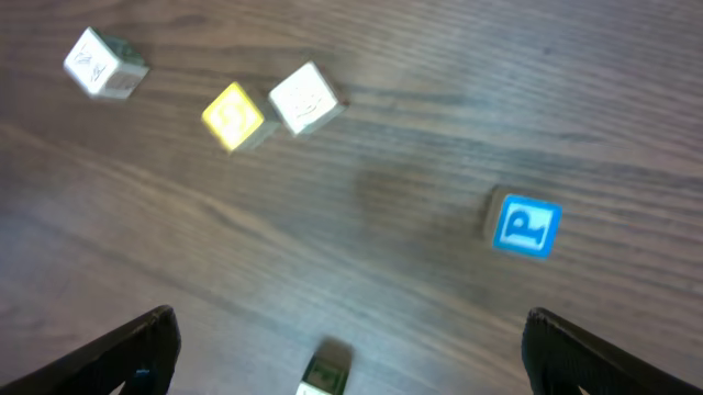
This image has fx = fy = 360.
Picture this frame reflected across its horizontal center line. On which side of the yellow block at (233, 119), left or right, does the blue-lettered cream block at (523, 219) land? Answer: right
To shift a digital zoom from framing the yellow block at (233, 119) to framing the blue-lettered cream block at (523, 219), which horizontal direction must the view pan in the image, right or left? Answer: right
